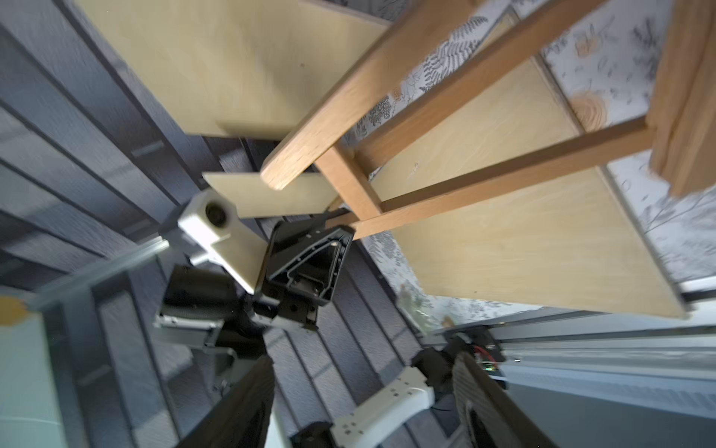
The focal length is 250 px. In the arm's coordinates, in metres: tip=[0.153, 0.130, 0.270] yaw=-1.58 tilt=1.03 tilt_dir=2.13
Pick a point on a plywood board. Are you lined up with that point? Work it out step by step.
Plywood board: pixel (237, 64)
Where the gripper would land if it went straight down: (657, 122)
Error right in the picture ≈ -0.375 m
Error up in the picture ≈ -0.043 m (measured in the arm's xy plane; from this camera angle, the point appears above the landing spot)
Picture right, in the arm's axes = (cos(yaw), sin(yaw)) = (cos(-1.58), sin(-1.58)) = (-0.009, -1.000)
Picture up, in the arm's axes = (-sin(yaw), cos(yaw)) = (1.000, -0.009)
Move = error right × picture right + error up × picture up = -0.375 × (-0.009, -1.000) + (-0.043) × (1.000, -0.009) = (-0.040, 0.375) m
Goal = tip + move = (0.153, 0.130) + (-0.040, 0.375) = (0.113, 0.505) m
Distance to move = √((-0.040)² + 0.375²) = 0.377 m
Lined up (within 0.02 m)? 0.377 ≥ 0.02, so no
